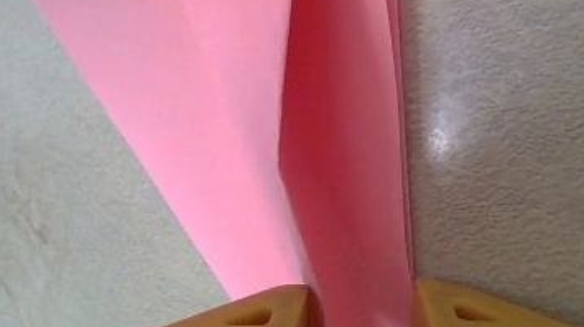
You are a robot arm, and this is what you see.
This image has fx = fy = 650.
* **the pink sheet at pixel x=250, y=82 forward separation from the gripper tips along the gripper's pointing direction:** 2 cm
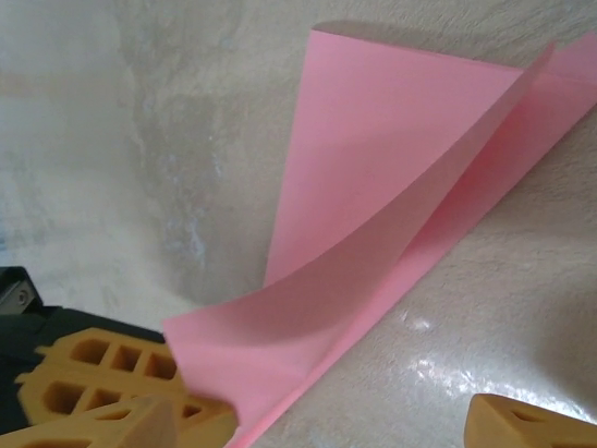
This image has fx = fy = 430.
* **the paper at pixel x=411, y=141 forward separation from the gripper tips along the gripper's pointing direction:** 4 cm
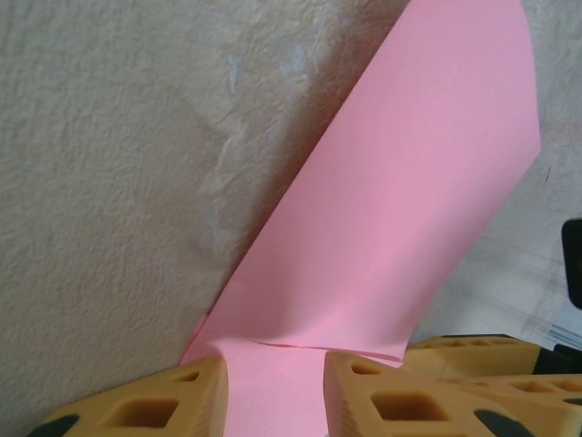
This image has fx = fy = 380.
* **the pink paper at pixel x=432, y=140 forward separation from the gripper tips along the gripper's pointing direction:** 5 cm
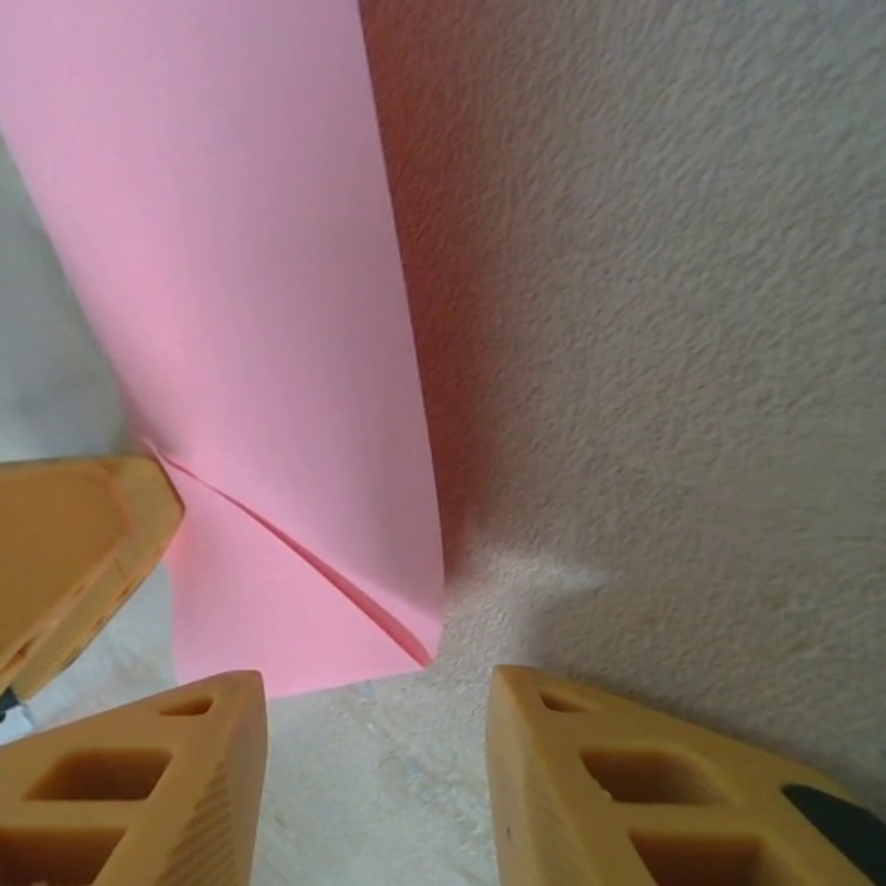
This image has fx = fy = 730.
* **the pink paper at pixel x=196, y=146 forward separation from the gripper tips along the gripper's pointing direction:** 4 cm
